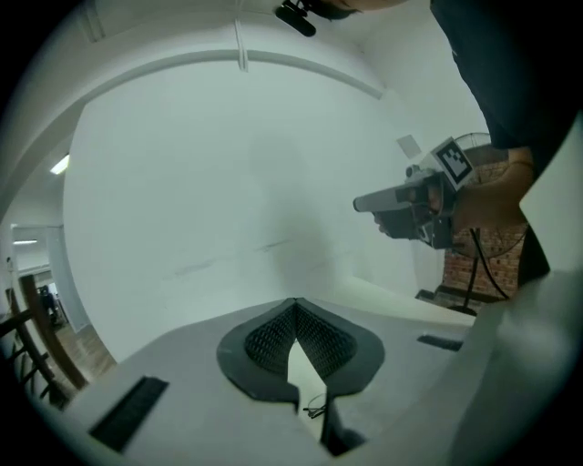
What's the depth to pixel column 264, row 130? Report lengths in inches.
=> 20.0 inches
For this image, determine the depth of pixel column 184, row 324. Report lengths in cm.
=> 39.9 centimeters
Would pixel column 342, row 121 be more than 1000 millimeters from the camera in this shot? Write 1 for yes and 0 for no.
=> 0
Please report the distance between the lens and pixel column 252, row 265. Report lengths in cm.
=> 50.6 centimeters
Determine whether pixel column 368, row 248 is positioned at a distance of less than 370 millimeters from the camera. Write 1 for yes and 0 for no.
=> 0
